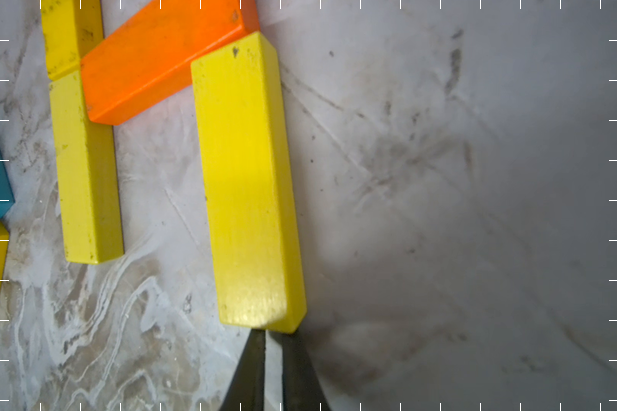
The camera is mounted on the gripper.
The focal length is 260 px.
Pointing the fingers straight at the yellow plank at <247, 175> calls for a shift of 0 inches left and 2 inches up.
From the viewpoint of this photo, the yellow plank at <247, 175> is 3 inches away.
